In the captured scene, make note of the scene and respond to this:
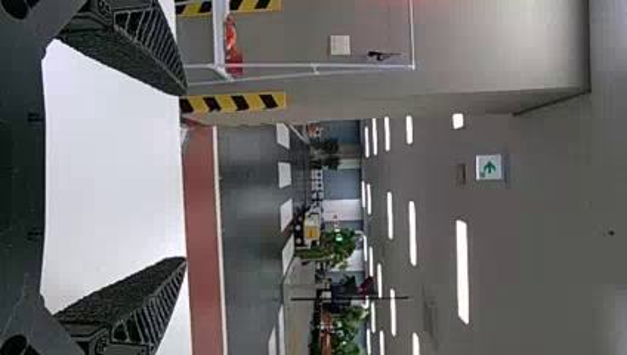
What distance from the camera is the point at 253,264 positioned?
4361 millimetres

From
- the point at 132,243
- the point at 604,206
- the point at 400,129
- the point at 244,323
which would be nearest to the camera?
the point at 132,243

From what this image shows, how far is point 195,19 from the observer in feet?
6.830

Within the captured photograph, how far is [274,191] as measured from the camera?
20.215ft

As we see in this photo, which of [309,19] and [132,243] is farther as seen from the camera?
[309,19]

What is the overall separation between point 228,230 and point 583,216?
2997 mm

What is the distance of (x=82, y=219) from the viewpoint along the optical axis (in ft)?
1.197

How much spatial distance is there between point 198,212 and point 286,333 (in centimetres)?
478.1

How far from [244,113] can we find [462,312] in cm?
361.8

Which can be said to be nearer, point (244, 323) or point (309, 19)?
point (309, 19)

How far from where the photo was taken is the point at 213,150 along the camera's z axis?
304.1 centimetres

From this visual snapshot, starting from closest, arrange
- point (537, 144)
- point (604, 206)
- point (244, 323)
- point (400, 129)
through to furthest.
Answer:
point (604, 206)
point (537, 144)
point (244, 323)
point (400, 129)

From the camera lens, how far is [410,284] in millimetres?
6693

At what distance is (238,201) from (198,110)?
72.58 inches

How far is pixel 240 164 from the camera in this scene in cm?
396.7

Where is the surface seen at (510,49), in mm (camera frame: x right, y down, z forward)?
(1222, -785, 1965)

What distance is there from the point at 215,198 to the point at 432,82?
2133 mm

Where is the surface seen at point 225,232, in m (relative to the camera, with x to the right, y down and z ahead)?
(-0.909, 0.586, 3.305)

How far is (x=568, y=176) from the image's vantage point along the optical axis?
2155 millimetres

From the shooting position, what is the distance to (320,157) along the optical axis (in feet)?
38.396

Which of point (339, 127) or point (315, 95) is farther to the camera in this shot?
point (339, 127)

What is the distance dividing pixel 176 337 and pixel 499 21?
234.0cm

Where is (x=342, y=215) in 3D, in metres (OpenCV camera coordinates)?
(1.057, 1.436, 11.818)
